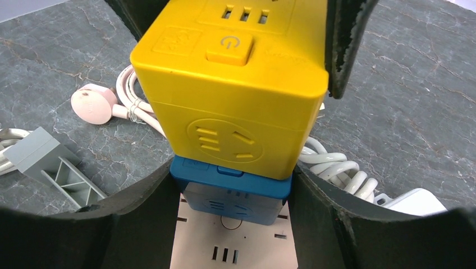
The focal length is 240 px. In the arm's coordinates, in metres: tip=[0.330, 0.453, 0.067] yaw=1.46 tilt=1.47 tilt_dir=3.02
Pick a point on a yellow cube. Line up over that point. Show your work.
Yellow cube: pixel (227, 56)
Going straight down, the gripper lands at: (234, 162)
Offset right in the picture ≈ -0.003 m
Offset up in the picture ≈ -0.012 m (measured in the arm's xy plane; from this camera angle, the point appears above the landing spot)
Picture right, in the arm's axes = (cos(yaw), sin(yaw)) = (cos(1.46), sin(1.46)) = (0.111, 0.994)
Picture up, in the arm's axes = (-sin(yaw), cos(yaw)) = (-0.994, 0.111)
Move = offset right × picture right + offset up × picture up = -0.003 × (0.111, 0.994) + (-0.012) × (-0.994, 0.111) = (0.012, -0.004) m
New position = tip + move = (0.330, 0.453) + (0.012, -0.004) = (0.342, 0.449) m
Distance to move = √(0.012² + (-0.004)²) = 0.013 m
Already lined up (within 0.02 m)? 0.013 < 0.02, so yes
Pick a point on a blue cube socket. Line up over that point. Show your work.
Blue cube socket: pixel (227, 193)
Going straight down, the gripper lands at: (234, 162)
Offset right in the picture ≈ -0.003 m
Offset up in the picture ≈ -0.027 m
Picture right, in the arm's axes = (cos(yaw), sin(yaw)) = (cos(1.46), sin(1.46)) = (0.111, 0.994)
Picture up, in the arm's axes = (-sin(yaw), cos(yaw)) = (-0.994, 0.111)
Move = offset right × picture right + offset up × picture up = -0.003 × (0.111, 0.994) + (-0.027) × (-0.994, 0.111) = (0.027, -0.006) m
New position = tip + move = (0.330, 0.453) + (0.027, -0.006) = (0.357, 0.447) m
Distance to move = √(0.027² + (-0.006)²) = 0.028 m
Already lined up (within 0.02 m)? 0.028 ≥ 0.02, so no
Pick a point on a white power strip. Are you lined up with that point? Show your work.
White power strip: pixel (245, 245)
Going straight down, the gripper lands at: (234, 162)
Offset right in the picture ≈ 0.008 m
Offset up in the picture ≈ -0.042 m
Picture right, in the arm's axes = (cos(yaw), sin(yaw)) = (cos(1.46), sin(1.46)) = (0.111, 0.994)
Picture up, in the arm's axes = (-sin(yaw), cos(yaw)) = (-0.994, 0.111)
Move = offset right × picture right + offset up × picture up = 0.008 × (0.111, 0.994) + (-0.042) × (-0.994, 0.111) = (0.043, 0.003) m
New position = tip + move = (0.330, 0.453) + (0.043, 0.003) = (0.373, 0.456) m
Distance to move = √(0.043² + 0.003²) = 0.043 m
Lined up (within 0.02 m)? 0.043 ≥ 0.02, so no
